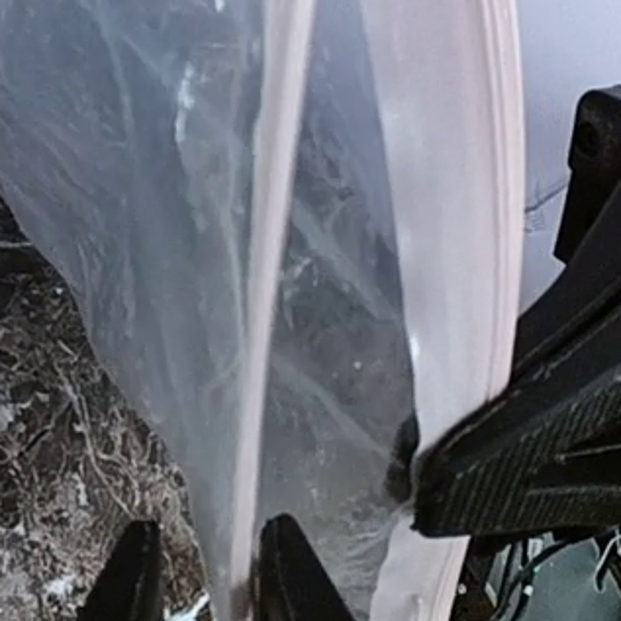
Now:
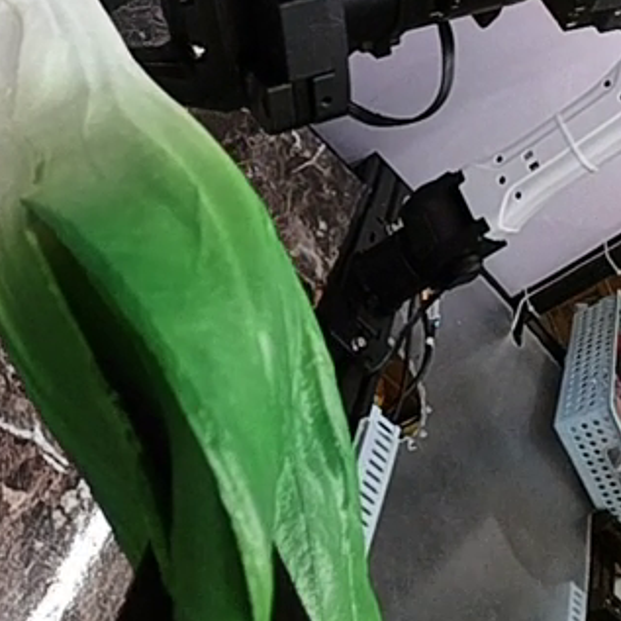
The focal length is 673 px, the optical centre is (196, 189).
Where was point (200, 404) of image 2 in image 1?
moved
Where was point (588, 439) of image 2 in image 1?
out of view
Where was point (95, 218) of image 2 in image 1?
moved
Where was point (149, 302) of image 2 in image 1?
moved
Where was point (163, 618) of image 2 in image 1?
on the gripper
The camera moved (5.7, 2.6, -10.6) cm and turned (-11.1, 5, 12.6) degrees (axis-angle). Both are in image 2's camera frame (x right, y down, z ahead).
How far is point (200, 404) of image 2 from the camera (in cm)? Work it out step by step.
Match in image 1: it moved, so can't triangulate
Estimated depth ~ 7.4 cm
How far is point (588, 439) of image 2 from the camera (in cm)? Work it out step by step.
Match in image 1: out of view, so can't triangulate
Estimated depth ~ 66.3 cm
